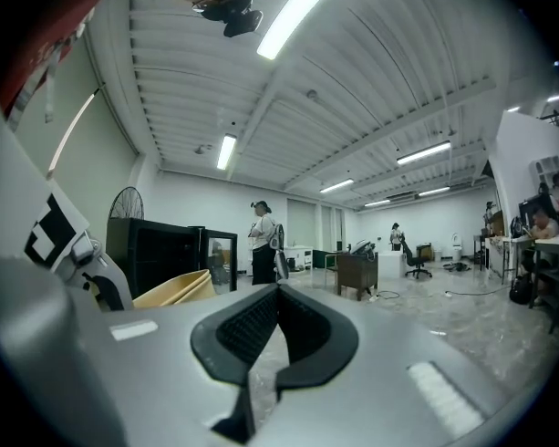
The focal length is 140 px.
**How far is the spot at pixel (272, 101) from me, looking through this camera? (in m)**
1.52m

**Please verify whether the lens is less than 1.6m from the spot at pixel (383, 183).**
no

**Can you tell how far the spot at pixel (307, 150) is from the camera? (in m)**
2.65m

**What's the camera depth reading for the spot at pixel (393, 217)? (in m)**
4.32m

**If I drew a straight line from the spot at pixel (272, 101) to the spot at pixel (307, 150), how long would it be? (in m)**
1.34m

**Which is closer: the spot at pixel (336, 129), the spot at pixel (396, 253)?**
the spot at pixel (336, 129)

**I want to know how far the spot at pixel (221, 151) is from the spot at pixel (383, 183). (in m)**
4.68m

